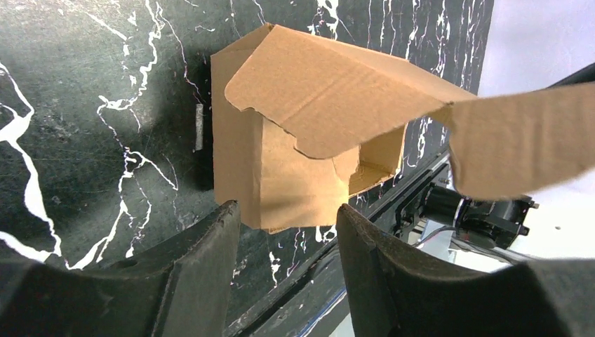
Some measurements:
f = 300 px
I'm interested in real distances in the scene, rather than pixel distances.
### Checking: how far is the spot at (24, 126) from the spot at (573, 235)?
About 35.6 in

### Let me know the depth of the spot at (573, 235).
About 25.5 in

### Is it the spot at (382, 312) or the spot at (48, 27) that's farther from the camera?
The spot at (48, 27)

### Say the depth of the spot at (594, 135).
About 3.0 in

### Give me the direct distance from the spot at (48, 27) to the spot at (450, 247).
About 34.4 in

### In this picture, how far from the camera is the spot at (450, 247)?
About 30.9 in

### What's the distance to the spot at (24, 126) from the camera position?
About 5.2 in

